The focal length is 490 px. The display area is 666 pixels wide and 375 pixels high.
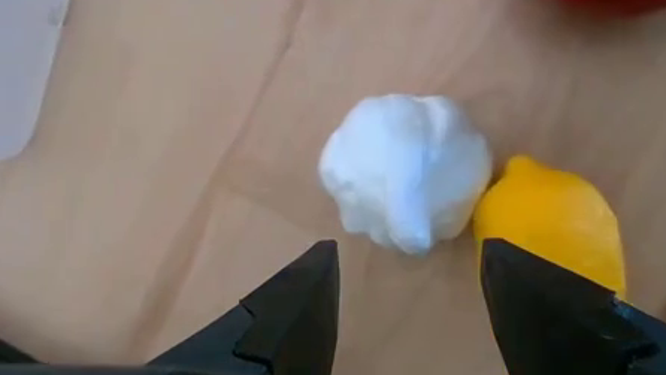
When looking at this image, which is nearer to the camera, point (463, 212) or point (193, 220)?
point (463, 212)

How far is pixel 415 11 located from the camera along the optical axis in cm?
18.4

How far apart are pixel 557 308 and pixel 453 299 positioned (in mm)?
128

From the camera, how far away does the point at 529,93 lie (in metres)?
0.18

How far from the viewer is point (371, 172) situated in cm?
15.1

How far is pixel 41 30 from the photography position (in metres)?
0.20

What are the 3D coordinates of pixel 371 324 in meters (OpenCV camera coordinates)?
(0.016, 0.057, 0.202)

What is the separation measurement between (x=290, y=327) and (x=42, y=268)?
20.4cm

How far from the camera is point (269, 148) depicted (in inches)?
7.94

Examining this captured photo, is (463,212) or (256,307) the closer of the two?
(256,307)

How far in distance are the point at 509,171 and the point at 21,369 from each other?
15.1cm

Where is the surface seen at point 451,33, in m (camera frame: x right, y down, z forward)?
(0.046, -0.059, 0.182)

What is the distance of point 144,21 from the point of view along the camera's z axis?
20.6 cm

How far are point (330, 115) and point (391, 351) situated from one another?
101 mm

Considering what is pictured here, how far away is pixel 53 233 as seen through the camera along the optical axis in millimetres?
226

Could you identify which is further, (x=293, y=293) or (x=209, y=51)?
(x=209, y=51)

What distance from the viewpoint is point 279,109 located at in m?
0.20
